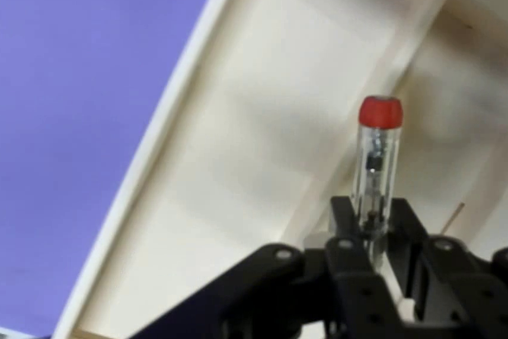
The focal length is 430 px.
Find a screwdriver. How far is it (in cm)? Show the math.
Position in the image: (376, 159)
Edges: (354, 174), (394, 178)
Apparent span = √((394 - 354)² + (178 - 174)²) = 40 px
Physical span ≈ 1.4 cm
Distance = focal length · physical span / apparent span = 430 · 1.4 / 40 = 15.1 cm
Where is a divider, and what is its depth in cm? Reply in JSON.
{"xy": [414, 37], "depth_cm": 22.2}
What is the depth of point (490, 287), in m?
0.10
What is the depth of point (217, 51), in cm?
20.9
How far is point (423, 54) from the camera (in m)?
0.23
